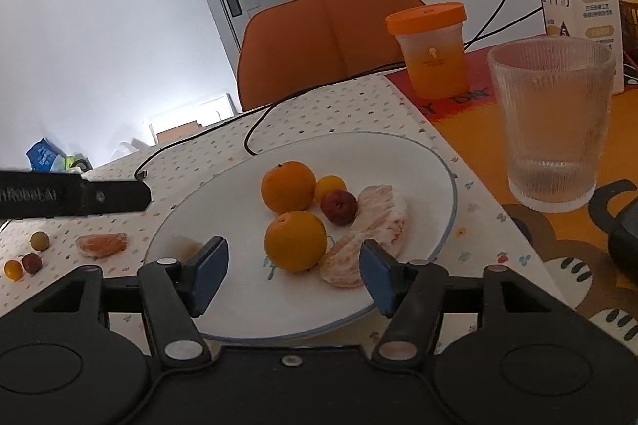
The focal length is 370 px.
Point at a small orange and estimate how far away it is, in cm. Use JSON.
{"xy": [296, 237], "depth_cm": 21.6}
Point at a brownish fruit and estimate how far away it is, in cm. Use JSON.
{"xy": [340, 204], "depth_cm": 24.7}
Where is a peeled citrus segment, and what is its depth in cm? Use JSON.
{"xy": [95, 246], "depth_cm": 32.3}
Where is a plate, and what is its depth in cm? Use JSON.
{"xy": [261, 304], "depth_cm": 20.9}
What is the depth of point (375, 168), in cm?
27.7
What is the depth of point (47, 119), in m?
1.81
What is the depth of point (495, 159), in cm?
27.6
